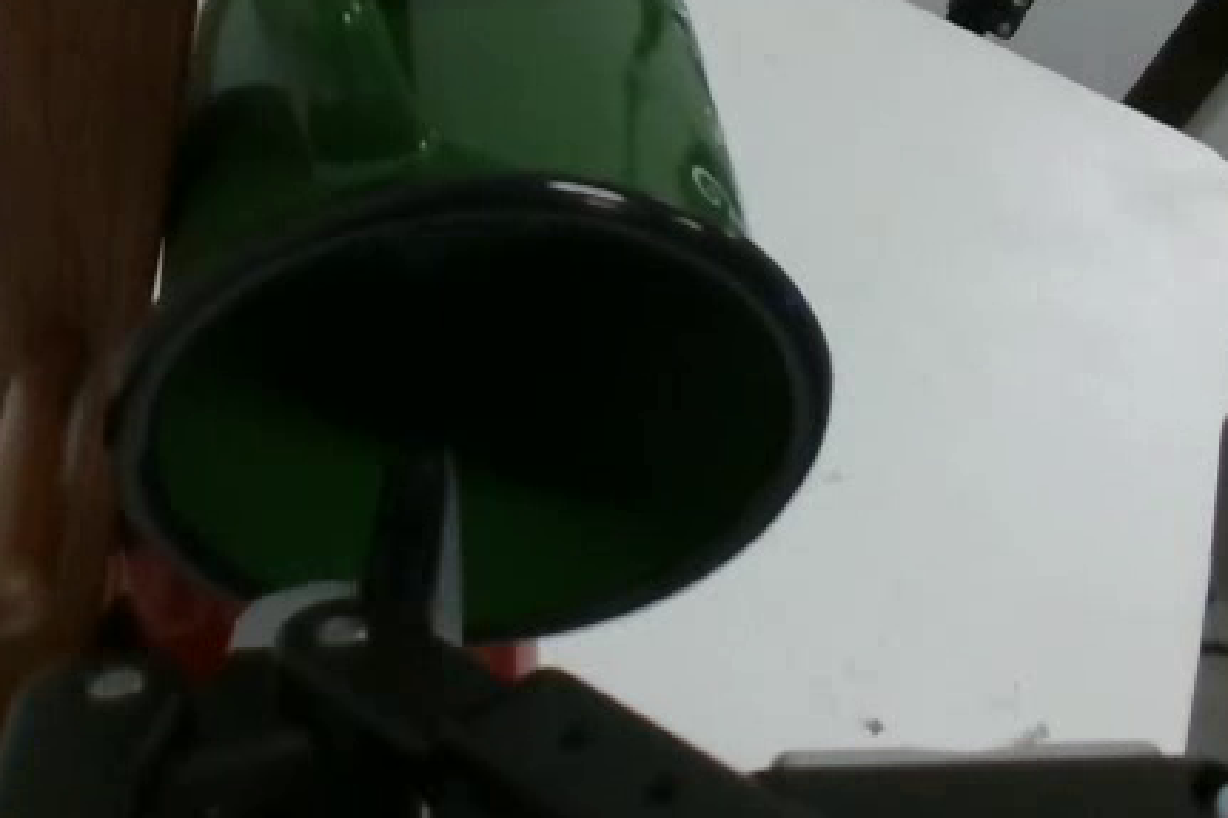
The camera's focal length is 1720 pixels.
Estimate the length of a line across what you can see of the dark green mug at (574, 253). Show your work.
Real span ≈ 8.2 cm
Edges: (177, 166), (806, 305)
Span in the image = √((806 - 177)² + (305 - 166)²) = 644 px
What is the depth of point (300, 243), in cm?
18.9
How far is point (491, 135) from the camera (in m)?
0.194
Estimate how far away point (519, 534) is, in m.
0.252
